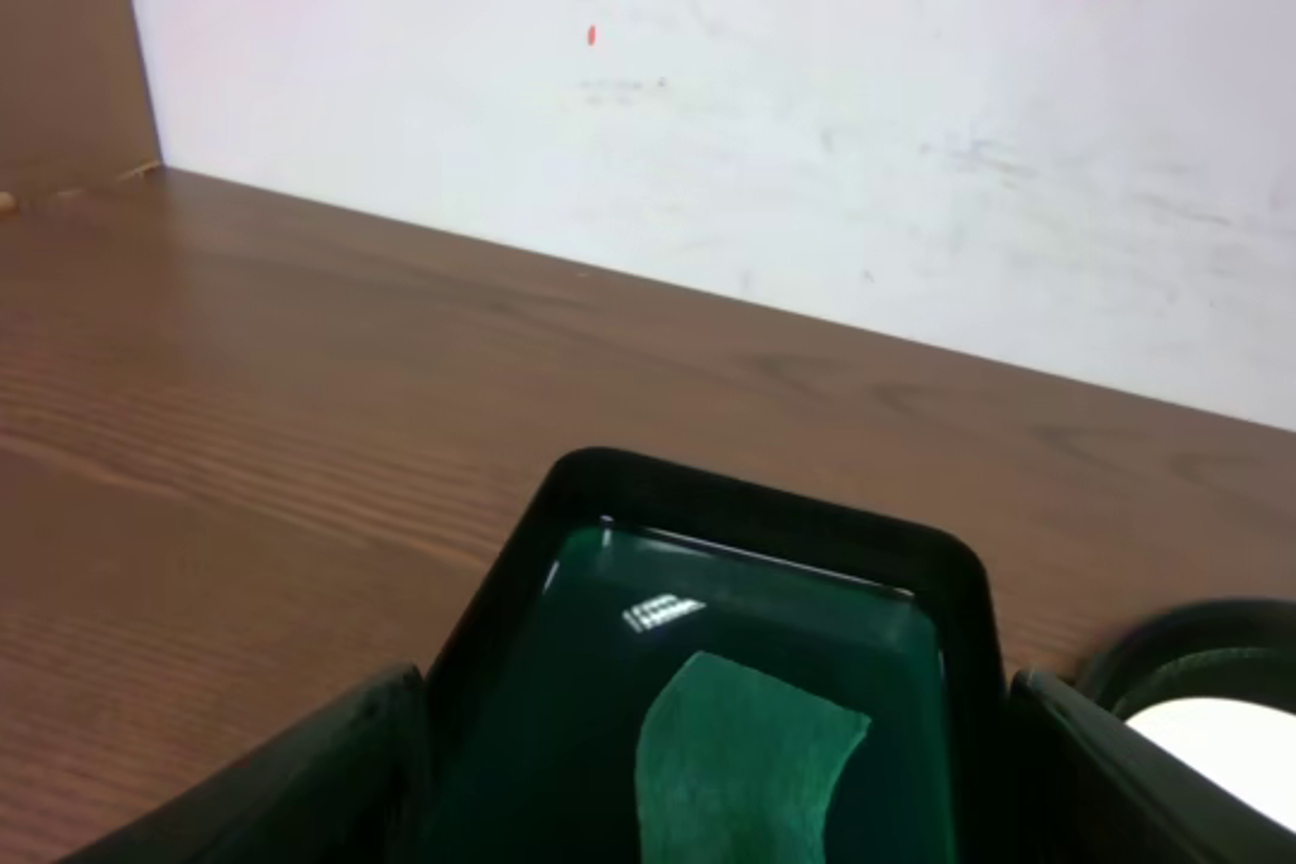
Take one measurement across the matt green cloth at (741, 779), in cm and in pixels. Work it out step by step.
Real size ~ 6.1 cm
Endpoints: (639, 745), (825, 808)
Size in pixels = sqrt((825 - 639)**2 + (808 - 745)**2) = 196 px
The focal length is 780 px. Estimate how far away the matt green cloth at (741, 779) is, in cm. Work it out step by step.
Distance = focal length * real size / size in pixels = 780 * 6.1 / 196 = 24.3 cm
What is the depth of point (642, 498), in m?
0.355
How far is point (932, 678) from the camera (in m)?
0.321
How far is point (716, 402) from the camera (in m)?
0.485
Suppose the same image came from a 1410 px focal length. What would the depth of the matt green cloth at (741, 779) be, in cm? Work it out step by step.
Distance = focal length * real size / size in pixels = 1410 * 6.1 / 196 = 43.9 cm
